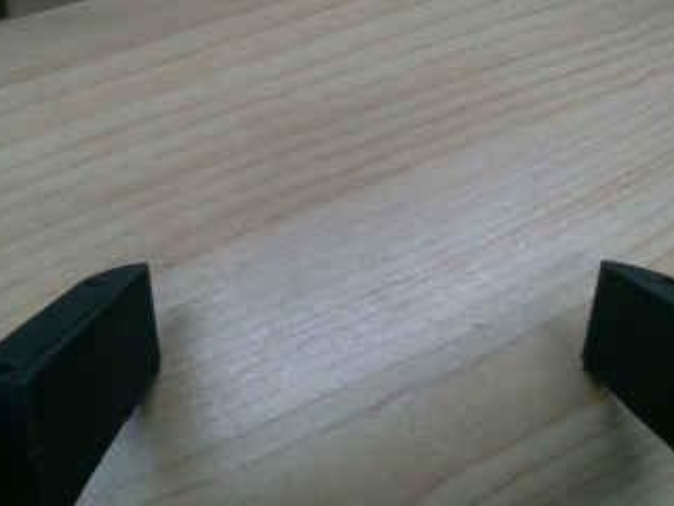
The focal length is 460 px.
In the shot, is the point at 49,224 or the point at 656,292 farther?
the point at 49,224

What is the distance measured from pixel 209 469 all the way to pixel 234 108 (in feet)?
0.294

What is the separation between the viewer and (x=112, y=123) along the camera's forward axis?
0.121 metres

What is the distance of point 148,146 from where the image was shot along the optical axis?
0.118 metres

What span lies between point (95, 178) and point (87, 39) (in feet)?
0.171

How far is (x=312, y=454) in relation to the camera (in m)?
0.088

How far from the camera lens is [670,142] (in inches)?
4.84

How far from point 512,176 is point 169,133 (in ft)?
0.296

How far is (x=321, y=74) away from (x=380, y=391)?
0.290ft

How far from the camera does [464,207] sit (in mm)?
113

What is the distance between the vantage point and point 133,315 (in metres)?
0.074

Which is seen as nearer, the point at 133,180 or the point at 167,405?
the point at 167,405

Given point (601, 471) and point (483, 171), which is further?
point (483, 171)

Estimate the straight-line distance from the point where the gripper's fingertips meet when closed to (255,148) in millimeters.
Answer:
44

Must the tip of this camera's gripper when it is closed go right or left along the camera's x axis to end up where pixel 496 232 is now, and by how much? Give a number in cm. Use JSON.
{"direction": "right", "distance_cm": 3.1}

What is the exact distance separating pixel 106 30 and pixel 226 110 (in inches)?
2.01

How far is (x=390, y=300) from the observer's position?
10.2 cm

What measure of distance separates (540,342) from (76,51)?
0.486 ft

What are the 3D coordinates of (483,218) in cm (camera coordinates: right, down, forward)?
(3.5, -0.8, 11.2)

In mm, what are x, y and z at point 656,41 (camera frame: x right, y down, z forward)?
(96, -64, 140)

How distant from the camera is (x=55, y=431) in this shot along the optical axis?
5.6 cm

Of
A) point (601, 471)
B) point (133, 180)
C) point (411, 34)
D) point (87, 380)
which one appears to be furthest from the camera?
point (411, 34)

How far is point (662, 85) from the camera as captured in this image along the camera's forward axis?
13.2 centimetres

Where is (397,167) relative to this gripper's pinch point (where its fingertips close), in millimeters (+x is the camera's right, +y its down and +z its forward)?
(9, -28, 5)

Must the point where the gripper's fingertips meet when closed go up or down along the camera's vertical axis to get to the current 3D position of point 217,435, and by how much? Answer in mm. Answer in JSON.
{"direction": "down", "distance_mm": 30}

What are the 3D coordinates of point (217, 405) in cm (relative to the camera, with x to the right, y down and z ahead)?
(-2.4, 3.1, 9.1)

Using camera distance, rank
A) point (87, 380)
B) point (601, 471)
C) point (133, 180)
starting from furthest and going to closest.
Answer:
point (133, 180)
point (601, 471)
point (87, 380)
